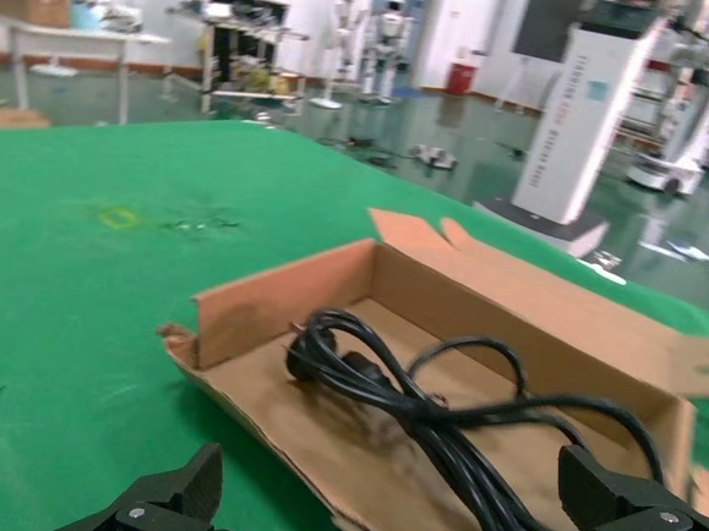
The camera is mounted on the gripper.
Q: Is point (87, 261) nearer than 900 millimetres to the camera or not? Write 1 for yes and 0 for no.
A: 1
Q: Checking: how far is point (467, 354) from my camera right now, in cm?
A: 37.8 centimetres
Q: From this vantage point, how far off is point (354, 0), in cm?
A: 546.9 centimetres
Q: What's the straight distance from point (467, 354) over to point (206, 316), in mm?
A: 202 millimetres
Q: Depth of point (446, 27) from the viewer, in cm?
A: 637.9 centimetres
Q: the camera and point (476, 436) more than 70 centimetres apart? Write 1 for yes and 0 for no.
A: 0
